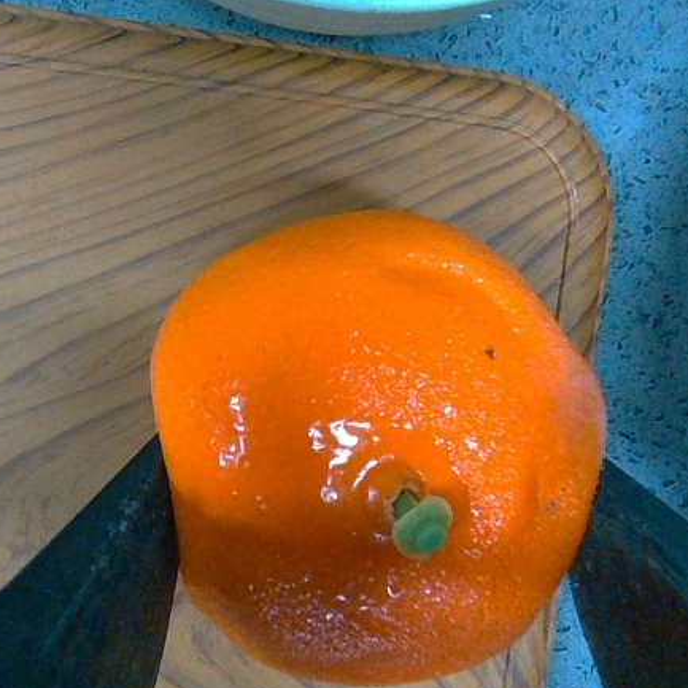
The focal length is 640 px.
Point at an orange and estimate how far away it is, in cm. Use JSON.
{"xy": [359, 367], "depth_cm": 7.7}
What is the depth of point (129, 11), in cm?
14.2
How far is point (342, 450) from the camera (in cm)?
7.6
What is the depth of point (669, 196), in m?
0.15
